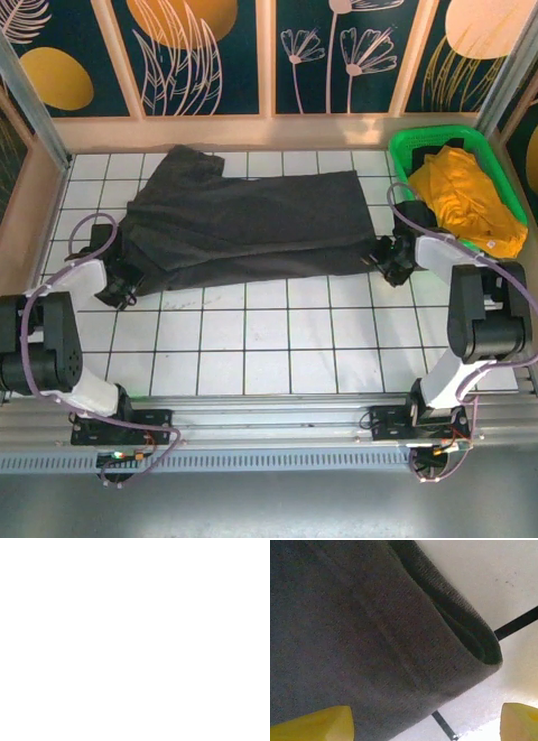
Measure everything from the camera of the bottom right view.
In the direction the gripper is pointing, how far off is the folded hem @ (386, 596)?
The folded hem @ (386, 596): 0.030 m.

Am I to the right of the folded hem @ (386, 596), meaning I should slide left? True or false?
True

